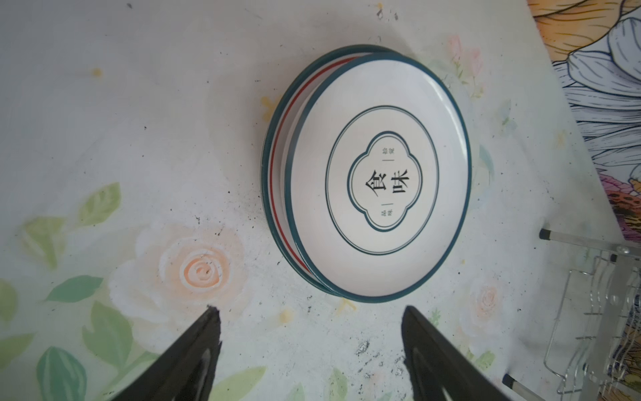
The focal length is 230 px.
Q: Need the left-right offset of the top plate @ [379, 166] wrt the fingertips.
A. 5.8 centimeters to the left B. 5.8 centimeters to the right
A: B. 5.8 centimeters to the right
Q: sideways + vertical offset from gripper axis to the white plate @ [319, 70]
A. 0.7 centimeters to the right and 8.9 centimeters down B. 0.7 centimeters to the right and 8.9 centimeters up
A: B. 0.7 centimeters to the right and 8.9 centimeters up
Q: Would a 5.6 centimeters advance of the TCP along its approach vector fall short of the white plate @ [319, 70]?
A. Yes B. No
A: A. Yes
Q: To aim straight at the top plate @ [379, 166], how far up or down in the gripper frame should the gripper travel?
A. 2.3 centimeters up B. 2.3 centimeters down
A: A. 2.3 centimeters up
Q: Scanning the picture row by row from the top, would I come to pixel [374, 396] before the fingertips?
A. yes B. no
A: B. no
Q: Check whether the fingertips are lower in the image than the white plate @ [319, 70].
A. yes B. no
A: A. yes
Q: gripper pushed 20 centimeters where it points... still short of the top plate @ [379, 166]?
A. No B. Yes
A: A. No
